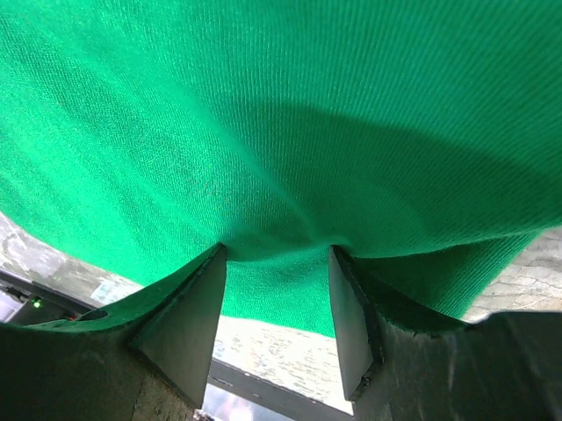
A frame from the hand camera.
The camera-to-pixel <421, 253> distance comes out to 4.4 in.
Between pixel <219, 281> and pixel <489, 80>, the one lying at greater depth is pixel <219, 281>.
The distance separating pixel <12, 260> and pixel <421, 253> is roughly 19.8 in.
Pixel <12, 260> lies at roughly 16.8 in from the camera.
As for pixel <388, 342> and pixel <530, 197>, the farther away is pixel <530, 197>.
